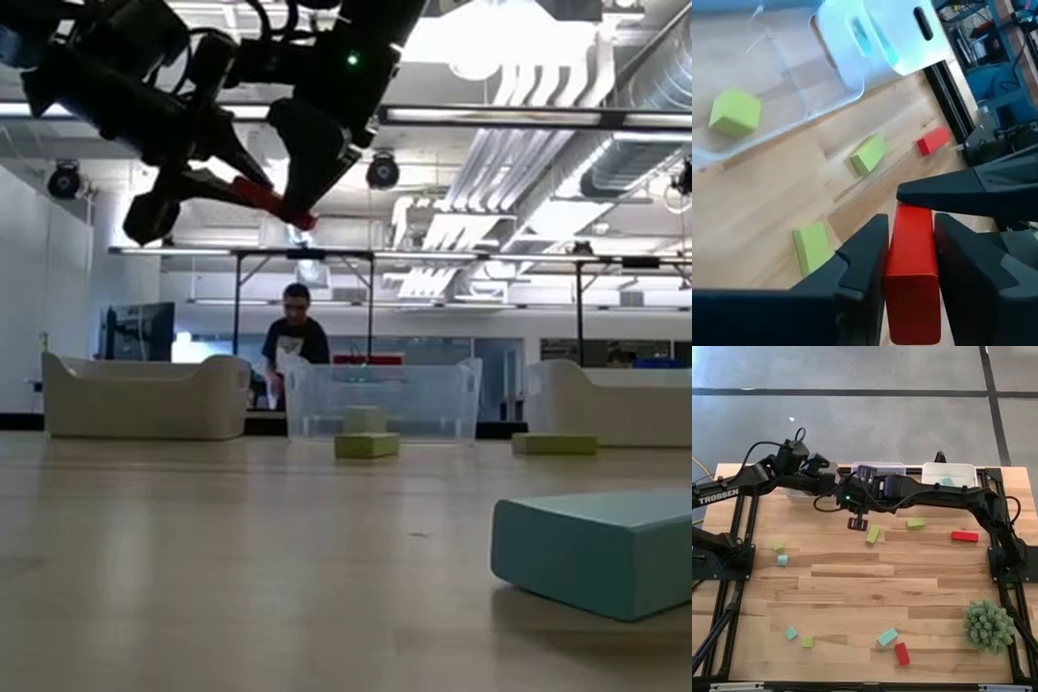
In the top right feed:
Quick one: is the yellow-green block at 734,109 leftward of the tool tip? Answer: Yes
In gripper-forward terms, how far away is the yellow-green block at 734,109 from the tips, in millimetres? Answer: Approx. 168 millimetres
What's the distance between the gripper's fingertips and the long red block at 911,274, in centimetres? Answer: Approx. 3.1 centimetres
